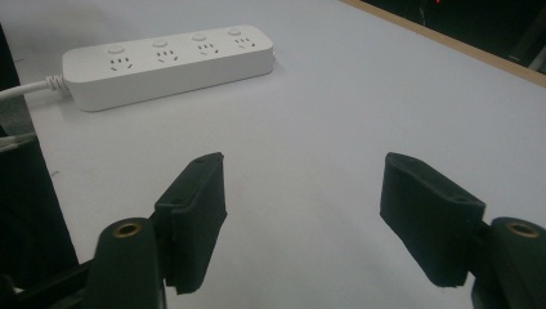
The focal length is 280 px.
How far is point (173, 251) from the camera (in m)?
0.070
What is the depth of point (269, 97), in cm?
29.2
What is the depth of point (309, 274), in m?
0.167
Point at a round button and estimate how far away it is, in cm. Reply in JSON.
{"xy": [116, 49], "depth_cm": 27.5}
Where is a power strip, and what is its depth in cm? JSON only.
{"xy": [121, 74], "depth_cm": 24.8}
